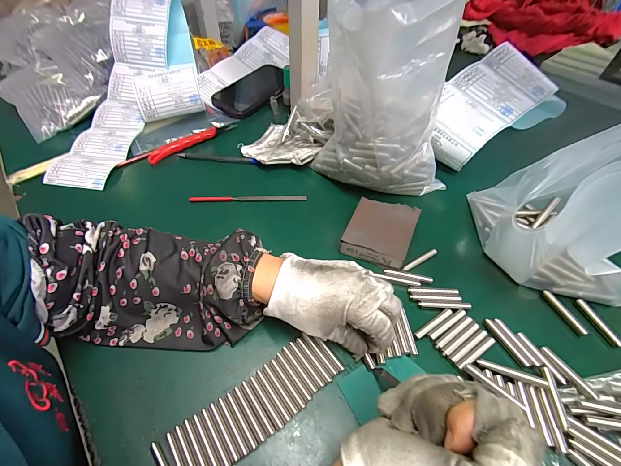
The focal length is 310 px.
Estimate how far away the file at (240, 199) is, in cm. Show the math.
Endpoints: (189, 200), (307, 198)
Physical size: about 15.7 cm
Size in the image = sqrt((307 - 189)^2 + (200 - 198)^2) = 118 px
Distance from the camera = focal length * physical size / size in the image = 310 * 15.7 / 118 = 41.2 cm
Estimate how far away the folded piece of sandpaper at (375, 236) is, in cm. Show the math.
Endpoints: (348, 222), (411, 242)
Physical size: about 7.5 cm
Size in the image = sqrt((411 - 348)^2 + (242 - 222)^2) = 66 px
Distance from the camera = focal length * physical size / size in the image = 310 * 7.5 / 66 = 35.2 cm
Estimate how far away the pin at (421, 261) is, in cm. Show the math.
Endpoints: (402, 270), (437, 250)
Physical size: about 4.5 cm
Size in the image = sqrt((437 - 402)^2 + (270 - 250)^2) = 40 px
Distance from the camera = focal length * physical size / size in the image = 310 * 4.5 / 40 = 34.9 cm
